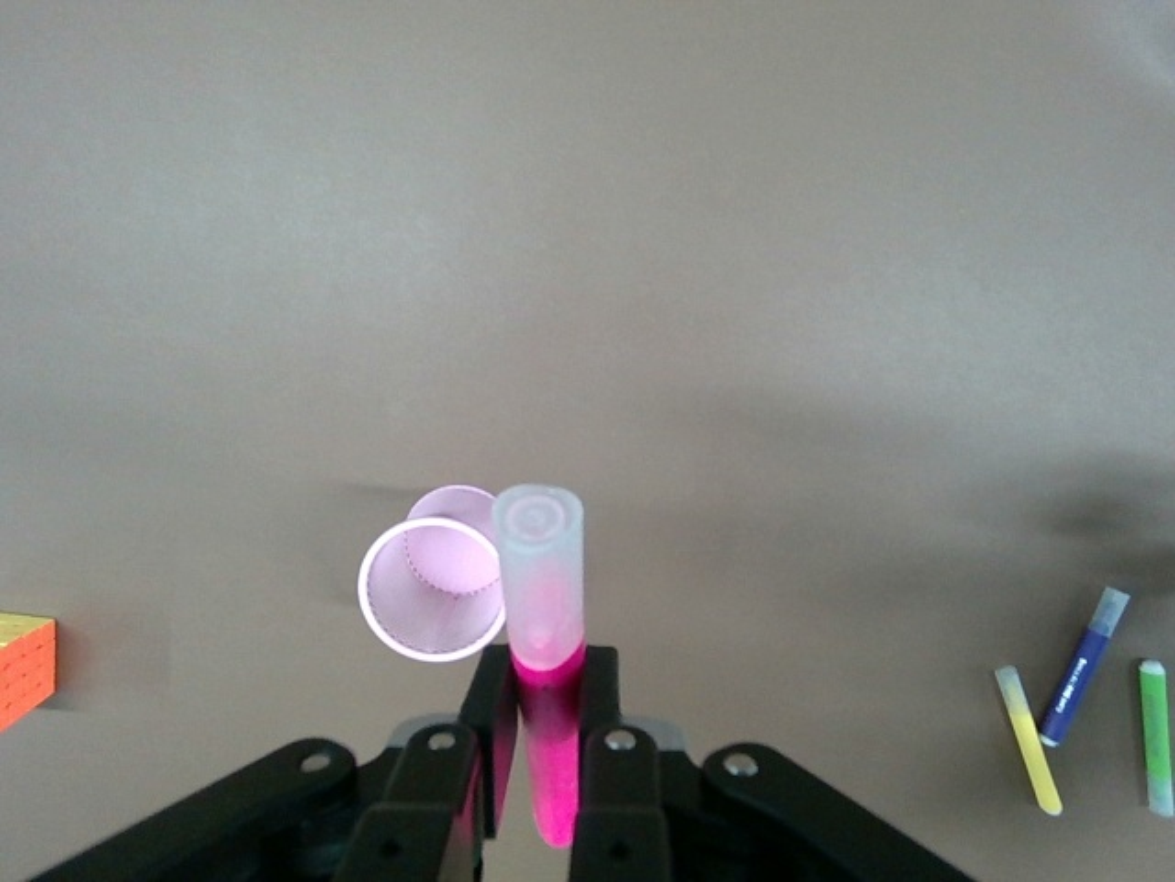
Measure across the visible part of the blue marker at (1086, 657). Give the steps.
True size ~ 13.2 cm
Opposite edges: (1045, 745), (1118, 590)
Apparent size = sqrt((1118 - 1045)**2 + (745 - 590)**2) = 171 px
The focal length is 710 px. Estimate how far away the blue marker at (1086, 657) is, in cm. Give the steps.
Distance = focal length * true size / apparent size = 710 * 13.2 / 171 = 54.8 cm
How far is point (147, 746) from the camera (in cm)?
53.6
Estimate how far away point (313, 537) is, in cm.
51.1
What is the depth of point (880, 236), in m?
0.484
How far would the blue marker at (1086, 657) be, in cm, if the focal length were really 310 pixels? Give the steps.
Distance = focal length * true size / apparent size = 310 * 13.2 / 171 = 23.9 cm
